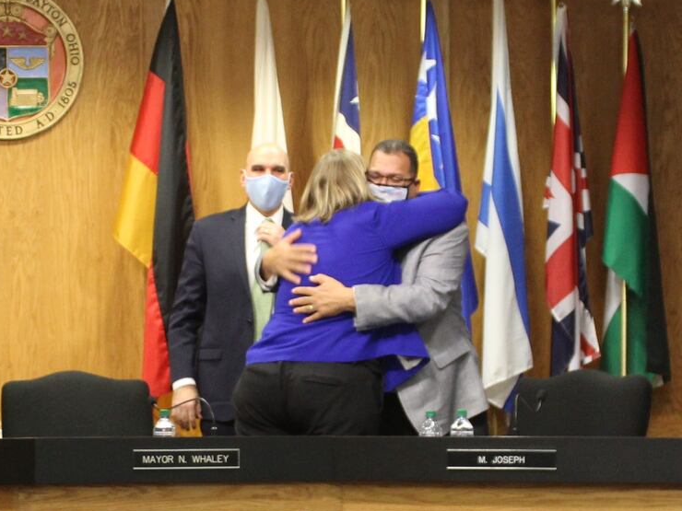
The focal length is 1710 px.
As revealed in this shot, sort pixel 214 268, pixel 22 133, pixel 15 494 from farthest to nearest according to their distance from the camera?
pixel 22 133 → pixel 214 268 → pixel 15 494

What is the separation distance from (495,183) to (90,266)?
5.62ft

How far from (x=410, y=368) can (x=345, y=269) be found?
33 centimetres

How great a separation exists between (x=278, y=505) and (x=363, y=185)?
108 cm

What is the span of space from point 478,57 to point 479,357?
4.25ft

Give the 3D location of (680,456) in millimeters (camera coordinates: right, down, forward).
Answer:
(783, 463, 3980)

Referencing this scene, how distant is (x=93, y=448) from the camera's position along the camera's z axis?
383 cm

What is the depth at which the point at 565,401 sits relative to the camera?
5.04m

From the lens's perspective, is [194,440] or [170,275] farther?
[170,275]

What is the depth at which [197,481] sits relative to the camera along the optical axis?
3.89m

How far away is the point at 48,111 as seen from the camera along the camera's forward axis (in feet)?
22.3

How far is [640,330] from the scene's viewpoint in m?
7.40

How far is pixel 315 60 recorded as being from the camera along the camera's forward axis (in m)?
7.19

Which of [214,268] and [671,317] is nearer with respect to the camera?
[214,268]

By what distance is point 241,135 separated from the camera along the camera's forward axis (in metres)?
7.06

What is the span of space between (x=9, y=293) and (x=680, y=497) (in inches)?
138

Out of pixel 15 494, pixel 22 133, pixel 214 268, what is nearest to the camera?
pixel 15 494

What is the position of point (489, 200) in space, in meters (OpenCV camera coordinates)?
(0.62, -0.23, 7.13)

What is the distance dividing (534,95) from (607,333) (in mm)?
1086

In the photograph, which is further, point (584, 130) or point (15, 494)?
point (584, 130)

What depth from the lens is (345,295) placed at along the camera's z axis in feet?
14.6

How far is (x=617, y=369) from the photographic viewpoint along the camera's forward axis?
722cm

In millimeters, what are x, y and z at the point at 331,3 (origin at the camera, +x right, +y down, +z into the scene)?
(-41, -1069, 7212)
